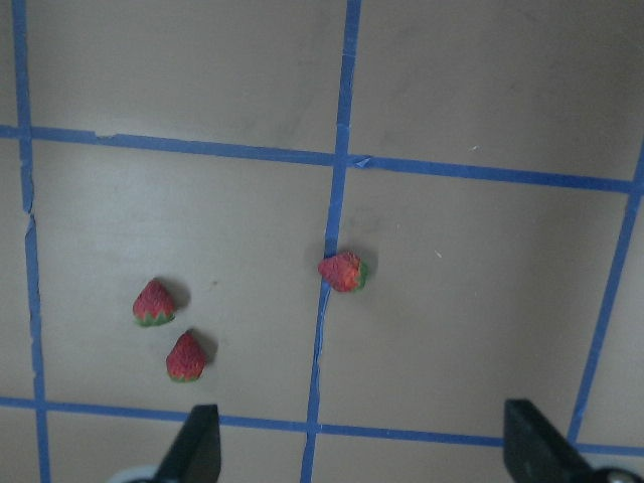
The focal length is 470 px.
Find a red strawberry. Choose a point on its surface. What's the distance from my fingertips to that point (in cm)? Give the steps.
Where the fingertips would meet: at (358, 411), depth ≈ 16.0 cm
Red strawberry: at (343, 271), depth ≈ 35.9 cm
Ahead = object depth - fingertip depth = 35.9 - 16.0 = 19.9 cm
Right of the fingertips ≈ 0.3 cm
Down from the fingertips ≈ -3.6 cm
Distance = √(ahead² + right² + down²) = √(19.9² + 0.3² + (-3.6)²) = 20.2 cm
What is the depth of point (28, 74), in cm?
34.8
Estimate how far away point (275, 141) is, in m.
0.361
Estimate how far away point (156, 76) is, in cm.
34.9
